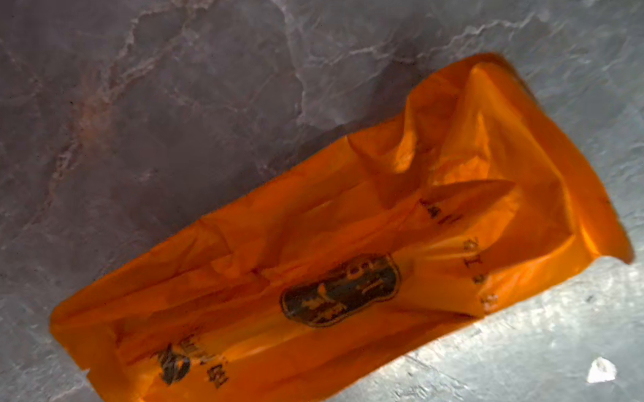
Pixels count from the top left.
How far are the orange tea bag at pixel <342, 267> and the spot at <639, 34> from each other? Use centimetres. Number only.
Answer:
9.1
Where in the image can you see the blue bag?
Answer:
Not visible.
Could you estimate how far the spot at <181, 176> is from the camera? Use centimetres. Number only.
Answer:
12.4
